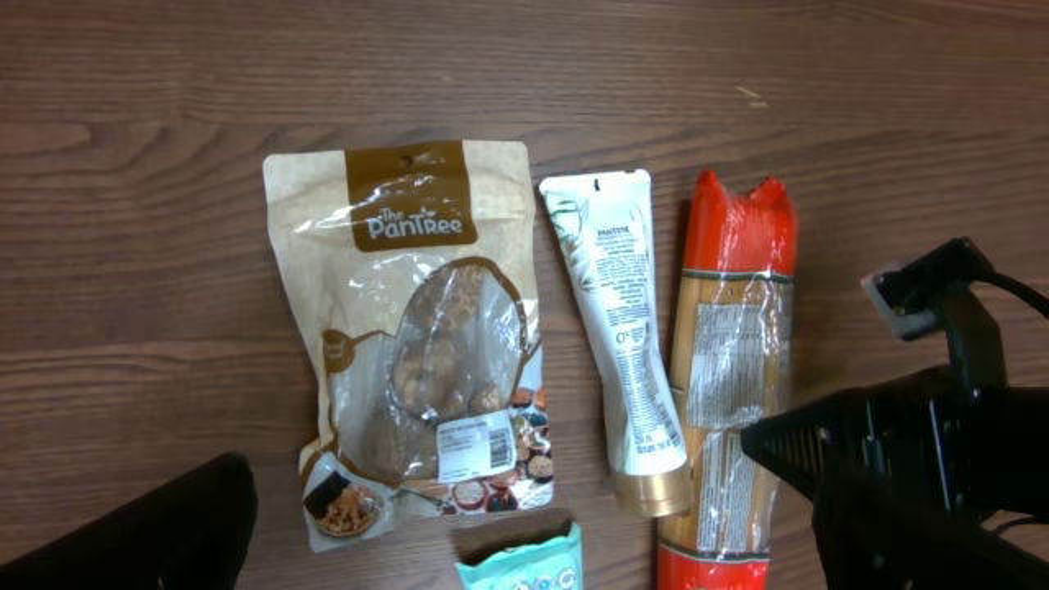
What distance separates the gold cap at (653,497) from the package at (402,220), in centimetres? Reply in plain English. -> Straight-line distance, the gold cap at (653,497) to the package at (402,220): 21.6 centimetres.
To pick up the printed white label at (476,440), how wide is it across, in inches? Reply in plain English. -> The real-world width of the printed white label at (476,440) is close to 1.8 inches.
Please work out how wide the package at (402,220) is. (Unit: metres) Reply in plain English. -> The package at (402,220) is approximately 0.132 metres in width.
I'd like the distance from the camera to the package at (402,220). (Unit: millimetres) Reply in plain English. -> The package at (402,220) appears at a camera distance of 300 millimetres.
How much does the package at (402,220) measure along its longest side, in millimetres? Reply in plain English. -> Along its longest axis, the package at (402,220) measures 216 millimetres.
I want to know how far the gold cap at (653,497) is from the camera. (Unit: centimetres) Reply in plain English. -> Seen from the camera, the gold cap at (653,497) lies at a depth of 31.1 centimetres.
